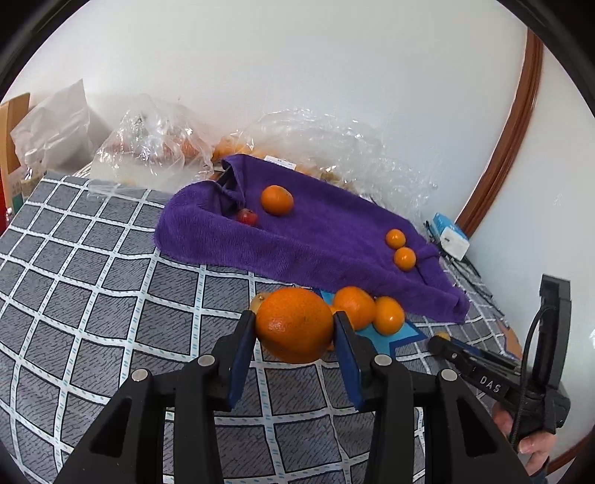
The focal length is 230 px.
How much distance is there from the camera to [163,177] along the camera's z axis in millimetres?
237

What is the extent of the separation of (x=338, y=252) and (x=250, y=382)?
185mm

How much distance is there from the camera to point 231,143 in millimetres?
362

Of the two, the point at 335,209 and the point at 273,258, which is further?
the point at 335,209

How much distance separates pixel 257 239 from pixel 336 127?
299 mm

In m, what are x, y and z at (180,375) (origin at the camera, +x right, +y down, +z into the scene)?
(-0.039, 0.040, 0.065)

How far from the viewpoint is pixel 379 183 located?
442mm

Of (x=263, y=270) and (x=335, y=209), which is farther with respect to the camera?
(x=335, y=209)

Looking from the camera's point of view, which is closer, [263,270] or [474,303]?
[263,270]

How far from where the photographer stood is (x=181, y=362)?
0.117 m

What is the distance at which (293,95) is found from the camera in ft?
1.258

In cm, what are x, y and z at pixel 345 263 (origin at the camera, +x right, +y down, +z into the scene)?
(4.6, 0.4, 20.0)

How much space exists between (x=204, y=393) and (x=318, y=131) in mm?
448

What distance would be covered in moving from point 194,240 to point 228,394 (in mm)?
139

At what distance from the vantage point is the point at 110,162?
0.198 metres

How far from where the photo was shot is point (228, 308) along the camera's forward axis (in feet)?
0.533

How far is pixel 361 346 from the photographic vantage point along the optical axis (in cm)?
8.5

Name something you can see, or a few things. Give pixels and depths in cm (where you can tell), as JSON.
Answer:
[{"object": "gripped orange", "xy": [294, 324], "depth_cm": 10.1}, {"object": "green fruit", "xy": [257, 300]}]
